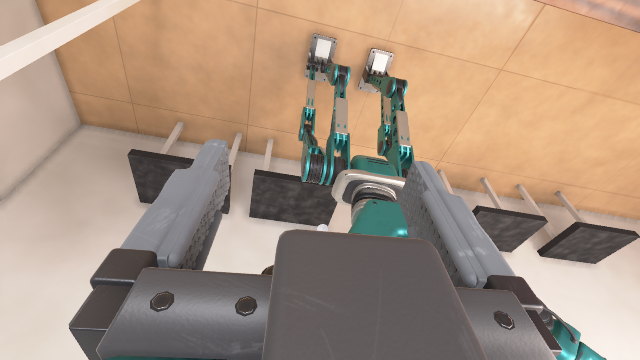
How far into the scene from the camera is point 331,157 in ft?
2.64

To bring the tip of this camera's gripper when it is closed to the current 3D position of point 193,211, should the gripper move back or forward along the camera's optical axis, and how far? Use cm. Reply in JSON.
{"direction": "back", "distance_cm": 5.6}

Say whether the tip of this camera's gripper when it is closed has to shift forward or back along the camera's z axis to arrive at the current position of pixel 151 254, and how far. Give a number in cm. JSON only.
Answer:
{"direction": "back", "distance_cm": 7.6}

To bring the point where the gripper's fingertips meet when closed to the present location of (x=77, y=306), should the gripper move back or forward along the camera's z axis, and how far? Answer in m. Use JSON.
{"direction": "forward", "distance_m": 0.856}

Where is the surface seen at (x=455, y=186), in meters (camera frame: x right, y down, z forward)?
(0.931, 0.045, 2.019)

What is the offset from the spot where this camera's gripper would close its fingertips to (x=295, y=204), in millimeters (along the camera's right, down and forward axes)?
(-116, 120, 1233)

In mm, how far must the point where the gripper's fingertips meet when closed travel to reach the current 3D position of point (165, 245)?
87

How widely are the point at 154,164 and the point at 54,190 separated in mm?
522

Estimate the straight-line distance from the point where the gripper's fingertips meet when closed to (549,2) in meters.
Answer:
0.73

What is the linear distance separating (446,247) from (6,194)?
1.78 m

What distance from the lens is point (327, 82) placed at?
1490 mm

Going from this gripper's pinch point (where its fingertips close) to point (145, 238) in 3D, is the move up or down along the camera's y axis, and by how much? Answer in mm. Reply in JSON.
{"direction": "down", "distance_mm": 21}

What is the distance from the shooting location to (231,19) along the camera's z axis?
1.28m

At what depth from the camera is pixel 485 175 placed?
1951 millimetres

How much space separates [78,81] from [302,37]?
3.757 ft

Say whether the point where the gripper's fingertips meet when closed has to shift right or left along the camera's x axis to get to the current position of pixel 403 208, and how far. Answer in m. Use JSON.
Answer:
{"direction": "right", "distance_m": 0.046}

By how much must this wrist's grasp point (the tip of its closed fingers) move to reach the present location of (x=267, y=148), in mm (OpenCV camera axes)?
(-294, -173, 1491)

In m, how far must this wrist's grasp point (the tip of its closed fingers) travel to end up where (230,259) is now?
1.23

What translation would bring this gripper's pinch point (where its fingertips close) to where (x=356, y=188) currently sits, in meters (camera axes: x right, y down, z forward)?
(0.095, 0.026, 0.607)

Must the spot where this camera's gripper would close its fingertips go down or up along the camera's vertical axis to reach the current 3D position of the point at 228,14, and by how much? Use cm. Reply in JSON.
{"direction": "up", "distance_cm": 71.2}
